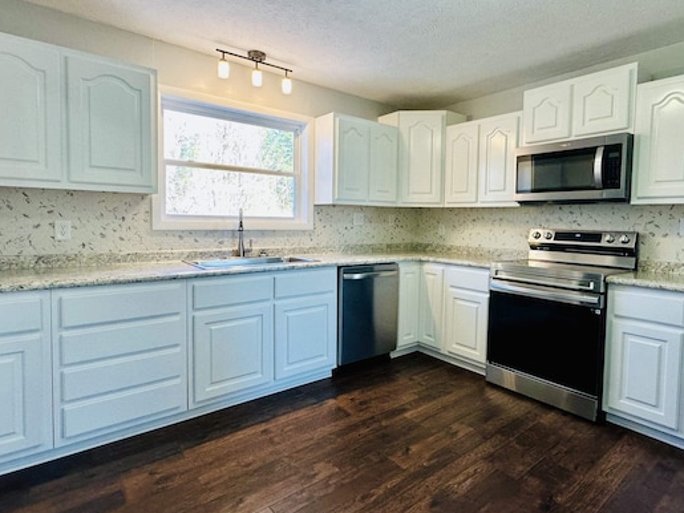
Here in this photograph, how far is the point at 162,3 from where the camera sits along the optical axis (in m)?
2.17

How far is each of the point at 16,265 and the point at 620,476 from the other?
340 centimetres

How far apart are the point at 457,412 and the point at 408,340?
102 centimetres

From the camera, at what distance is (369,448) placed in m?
2.11

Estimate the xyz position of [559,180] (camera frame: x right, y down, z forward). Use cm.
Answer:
(155, -55, 262)

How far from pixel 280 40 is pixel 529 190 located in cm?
208

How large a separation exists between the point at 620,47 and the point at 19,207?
393cm

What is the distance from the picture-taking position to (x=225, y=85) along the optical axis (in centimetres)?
294

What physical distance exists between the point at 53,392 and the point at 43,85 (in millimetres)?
1554

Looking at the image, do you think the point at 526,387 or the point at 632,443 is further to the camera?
the point at 526,387

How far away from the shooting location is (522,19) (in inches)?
84.5

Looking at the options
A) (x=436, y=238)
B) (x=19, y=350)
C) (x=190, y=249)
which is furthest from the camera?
(x=436, y=238)

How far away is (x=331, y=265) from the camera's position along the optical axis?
292 cm

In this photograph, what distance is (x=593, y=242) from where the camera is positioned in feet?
8.86

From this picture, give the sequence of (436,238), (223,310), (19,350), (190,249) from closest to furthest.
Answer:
(19,350) < (223,310) < (190,249) < (436,238)

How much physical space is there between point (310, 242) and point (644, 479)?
2.72 metres

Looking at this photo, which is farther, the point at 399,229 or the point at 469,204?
the point at 399,229

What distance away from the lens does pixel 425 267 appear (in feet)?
11.2

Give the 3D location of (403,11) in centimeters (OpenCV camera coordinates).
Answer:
(35, -141, 211)

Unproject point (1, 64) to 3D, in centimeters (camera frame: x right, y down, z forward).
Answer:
(-166, -95, 195)

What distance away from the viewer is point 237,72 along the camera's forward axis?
298 cm

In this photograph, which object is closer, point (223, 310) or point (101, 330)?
point (101, 330)

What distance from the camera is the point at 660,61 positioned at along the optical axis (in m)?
2.41
